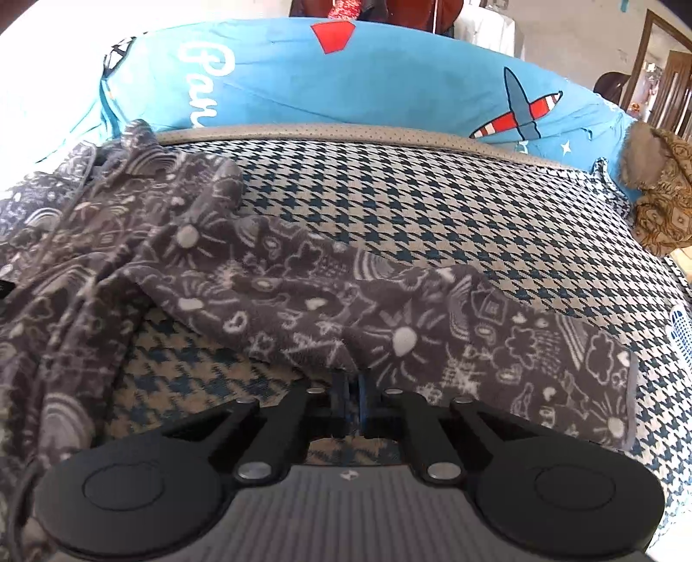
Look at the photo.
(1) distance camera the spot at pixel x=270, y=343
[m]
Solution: 0.175 m
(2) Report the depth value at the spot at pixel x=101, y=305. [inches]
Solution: 6.5 in
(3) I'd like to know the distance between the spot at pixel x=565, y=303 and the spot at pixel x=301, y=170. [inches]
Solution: 11.4 in
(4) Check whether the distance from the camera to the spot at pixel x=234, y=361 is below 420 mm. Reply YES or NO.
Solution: YES
